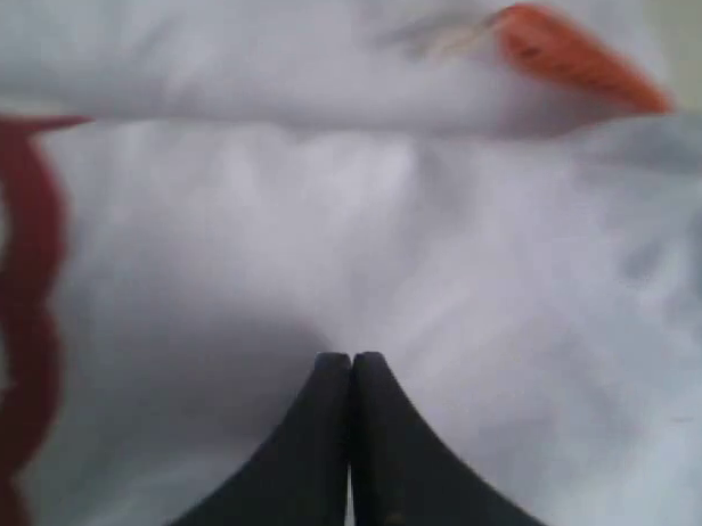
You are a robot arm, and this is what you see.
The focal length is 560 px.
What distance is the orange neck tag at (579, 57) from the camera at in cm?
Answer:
16.8
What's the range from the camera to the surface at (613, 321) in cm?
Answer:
16.3
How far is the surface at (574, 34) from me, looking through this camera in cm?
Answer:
16.5
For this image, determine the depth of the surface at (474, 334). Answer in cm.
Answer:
15.9
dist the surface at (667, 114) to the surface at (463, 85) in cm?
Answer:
6.2
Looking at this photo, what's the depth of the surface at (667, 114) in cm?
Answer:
17.0
